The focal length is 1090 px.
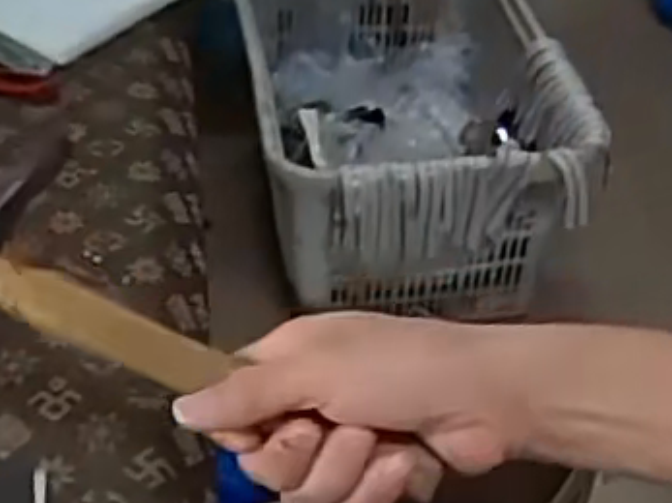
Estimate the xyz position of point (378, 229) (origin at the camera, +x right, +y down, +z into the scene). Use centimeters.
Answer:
(5.6, -2.9, 141.9)

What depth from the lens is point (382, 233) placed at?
142.4cm

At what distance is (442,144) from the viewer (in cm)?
176.3

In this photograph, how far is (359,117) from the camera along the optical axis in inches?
66.97

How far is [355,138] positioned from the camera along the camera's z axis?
166.7 centimetres

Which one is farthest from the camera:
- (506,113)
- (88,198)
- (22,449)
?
(506,113)

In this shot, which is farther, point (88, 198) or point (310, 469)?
point (88, 198)

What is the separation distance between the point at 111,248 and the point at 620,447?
1.075 feet

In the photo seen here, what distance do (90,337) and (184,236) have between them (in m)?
0.21

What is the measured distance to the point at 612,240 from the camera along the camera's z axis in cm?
215.6

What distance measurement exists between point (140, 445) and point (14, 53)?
36.1 cm

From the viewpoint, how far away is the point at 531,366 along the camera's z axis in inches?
16.87

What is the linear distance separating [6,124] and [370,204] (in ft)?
2.31

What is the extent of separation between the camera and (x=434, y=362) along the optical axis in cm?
42.8

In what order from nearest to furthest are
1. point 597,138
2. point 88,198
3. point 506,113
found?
1. point 88,198
2. point 597,138
3. point 506,113

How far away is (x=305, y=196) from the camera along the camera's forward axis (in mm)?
1338

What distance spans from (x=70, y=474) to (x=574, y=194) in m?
1.04

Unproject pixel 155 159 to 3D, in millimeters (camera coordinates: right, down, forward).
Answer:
(-117, -60, 712)

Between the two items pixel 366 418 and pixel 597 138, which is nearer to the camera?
pixel 366 418

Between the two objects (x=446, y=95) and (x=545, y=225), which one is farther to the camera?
(x=446, y=95)

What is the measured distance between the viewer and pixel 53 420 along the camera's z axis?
0.54 metres

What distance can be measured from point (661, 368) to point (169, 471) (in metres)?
0.24

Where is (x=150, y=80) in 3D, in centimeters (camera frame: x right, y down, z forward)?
(-13.2, -12.1, 77.8)
